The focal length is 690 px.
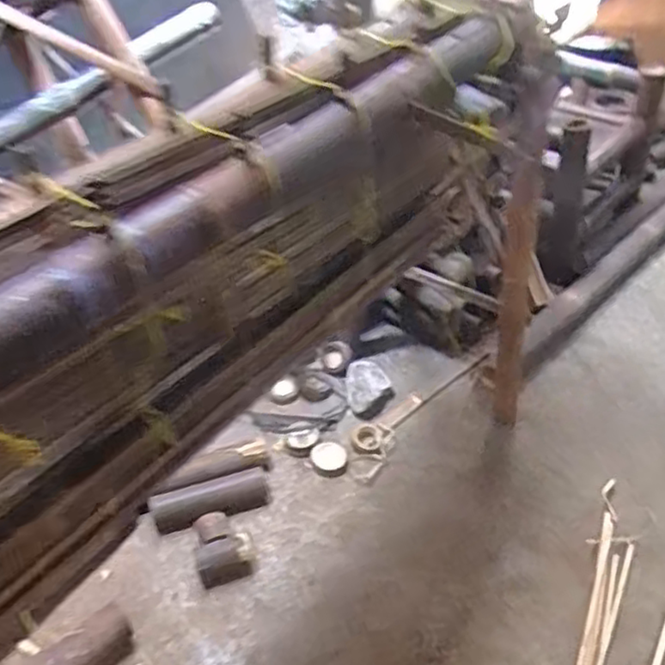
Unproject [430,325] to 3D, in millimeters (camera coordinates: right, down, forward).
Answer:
(257, -19, 1808)

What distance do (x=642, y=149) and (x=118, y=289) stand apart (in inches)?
81.08

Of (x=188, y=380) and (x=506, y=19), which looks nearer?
(x=188, y=380)

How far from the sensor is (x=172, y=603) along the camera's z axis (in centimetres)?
136.2

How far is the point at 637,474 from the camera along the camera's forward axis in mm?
1587

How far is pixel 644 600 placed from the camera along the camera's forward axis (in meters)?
1.376

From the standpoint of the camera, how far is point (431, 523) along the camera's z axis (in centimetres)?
151.9

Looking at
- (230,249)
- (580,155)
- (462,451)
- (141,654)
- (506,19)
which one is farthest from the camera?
(580,155)

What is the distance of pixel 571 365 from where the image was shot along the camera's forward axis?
1.849 meters

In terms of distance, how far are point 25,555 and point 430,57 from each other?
83.3 cm

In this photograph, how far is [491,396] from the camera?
173.1 centimetres

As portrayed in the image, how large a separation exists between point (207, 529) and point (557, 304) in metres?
1.182

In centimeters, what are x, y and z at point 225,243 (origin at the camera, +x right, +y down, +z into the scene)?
(-14.0, -11.6, 90.7)

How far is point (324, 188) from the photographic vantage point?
998mm

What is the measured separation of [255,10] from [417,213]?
1.133 meters

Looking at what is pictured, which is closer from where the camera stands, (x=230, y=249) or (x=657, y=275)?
(x=230, y=249)

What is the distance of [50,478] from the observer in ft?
2.709

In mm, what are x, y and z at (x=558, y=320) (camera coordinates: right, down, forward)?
(641, -33, 1968)

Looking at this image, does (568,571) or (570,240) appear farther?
(570,240)

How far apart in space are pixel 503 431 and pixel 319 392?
0.466 meters

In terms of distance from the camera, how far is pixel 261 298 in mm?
1020

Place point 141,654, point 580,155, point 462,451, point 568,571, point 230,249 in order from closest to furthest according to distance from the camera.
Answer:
point 230,249 < point 141,654 < point 568,571 < point 462,451 < point 580,155

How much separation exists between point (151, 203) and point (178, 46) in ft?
3.234
